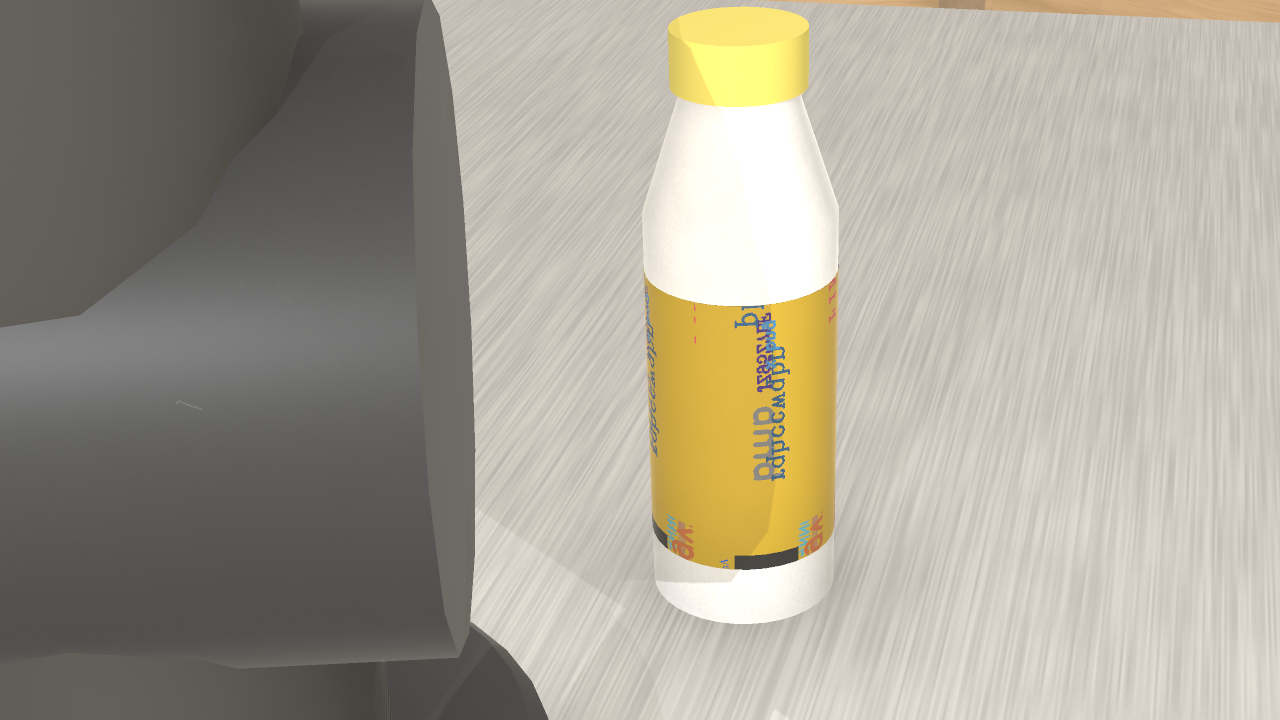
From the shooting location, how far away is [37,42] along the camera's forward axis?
0.753ft

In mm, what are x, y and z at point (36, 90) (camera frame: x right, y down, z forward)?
(-75, -33, 233)

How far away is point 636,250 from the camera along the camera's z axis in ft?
2.115

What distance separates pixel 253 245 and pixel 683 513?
194 mm

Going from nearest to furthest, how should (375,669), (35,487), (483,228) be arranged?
1. (35,487)
2. (375,669)
3. (483,228)

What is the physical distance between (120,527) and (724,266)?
17.1 centimetres

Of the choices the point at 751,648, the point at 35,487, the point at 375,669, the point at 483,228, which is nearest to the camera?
the point at 35,487

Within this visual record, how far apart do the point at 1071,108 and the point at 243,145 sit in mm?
558

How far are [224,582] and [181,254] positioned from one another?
0.158ft

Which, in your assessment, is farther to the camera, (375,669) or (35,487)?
(375,669)

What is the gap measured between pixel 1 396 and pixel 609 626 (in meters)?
0.210

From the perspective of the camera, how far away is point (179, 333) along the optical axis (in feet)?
0.833

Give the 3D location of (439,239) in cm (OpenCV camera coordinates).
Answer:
(-3.2, -1.9, 29.8)

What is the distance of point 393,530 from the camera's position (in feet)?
0.868

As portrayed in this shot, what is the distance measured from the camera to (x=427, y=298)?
27.2 centimetres

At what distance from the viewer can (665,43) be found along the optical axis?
0.864 metres

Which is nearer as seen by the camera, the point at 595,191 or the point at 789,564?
the point at 789,564

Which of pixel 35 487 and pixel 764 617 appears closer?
pixel 35 487

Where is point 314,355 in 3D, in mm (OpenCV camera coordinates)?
(-44, -1, 255)

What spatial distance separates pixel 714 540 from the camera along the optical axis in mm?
431

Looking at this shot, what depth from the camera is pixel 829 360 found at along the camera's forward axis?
0.422 m

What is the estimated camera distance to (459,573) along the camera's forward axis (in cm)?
30.6
